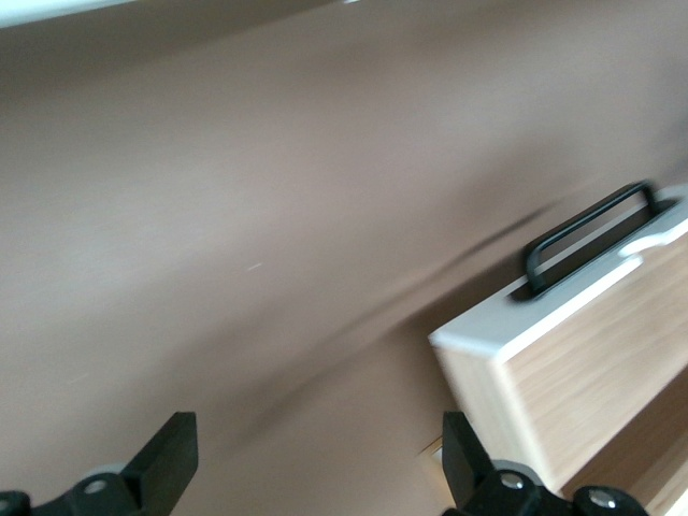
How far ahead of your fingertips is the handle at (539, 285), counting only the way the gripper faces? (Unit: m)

Around 0.180 metres forward.

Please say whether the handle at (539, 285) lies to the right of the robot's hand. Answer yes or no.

Yes.

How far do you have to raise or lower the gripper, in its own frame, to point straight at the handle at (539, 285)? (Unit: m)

Move 0.028 metres up.

